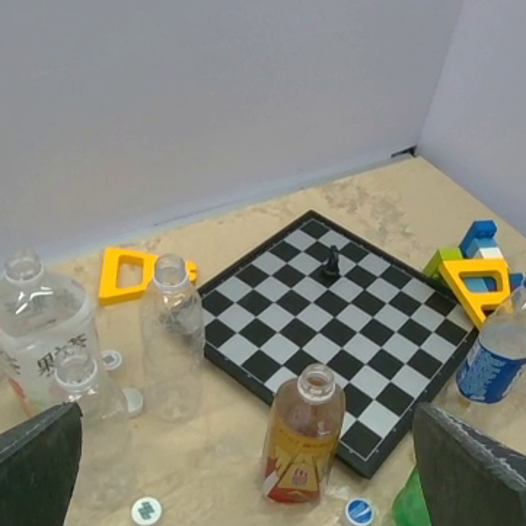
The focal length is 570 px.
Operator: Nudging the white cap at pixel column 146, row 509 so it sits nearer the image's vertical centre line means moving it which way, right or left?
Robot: right
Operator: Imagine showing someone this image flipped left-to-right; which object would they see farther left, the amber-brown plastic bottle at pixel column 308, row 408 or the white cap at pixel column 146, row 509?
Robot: the amber-brown plastic bottle
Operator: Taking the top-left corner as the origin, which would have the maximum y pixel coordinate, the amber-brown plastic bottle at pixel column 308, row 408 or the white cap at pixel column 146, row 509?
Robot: the white cap
